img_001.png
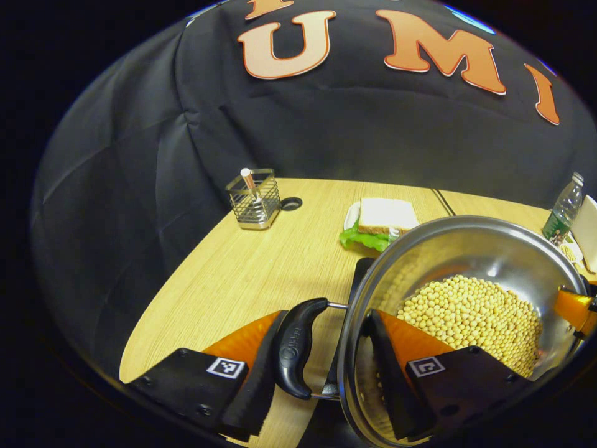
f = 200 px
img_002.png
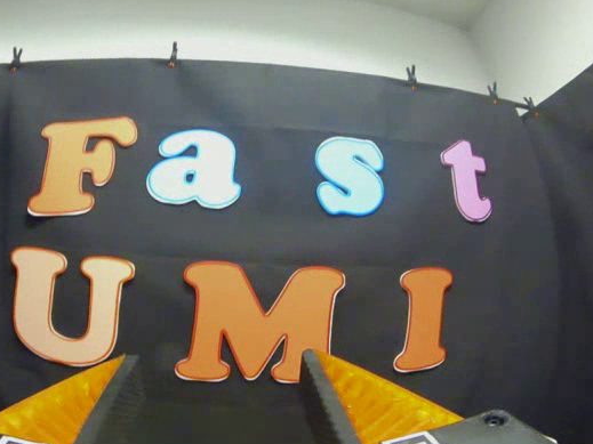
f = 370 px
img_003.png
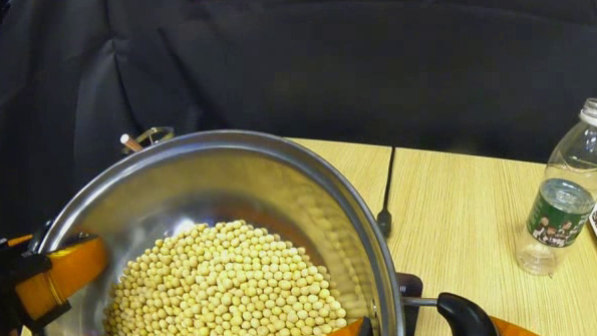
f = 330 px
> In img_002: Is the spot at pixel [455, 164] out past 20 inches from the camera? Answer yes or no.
yes
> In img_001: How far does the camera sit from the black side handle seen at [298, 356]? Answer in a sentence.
Its depth is about 3.4 inches.
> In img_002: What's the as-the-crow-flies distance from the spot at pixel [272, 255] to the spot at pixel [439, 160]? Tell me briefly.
Around 17.8 inches, point to point.
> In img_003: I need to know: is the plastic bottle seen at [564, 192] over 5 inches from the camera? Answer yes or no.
yes
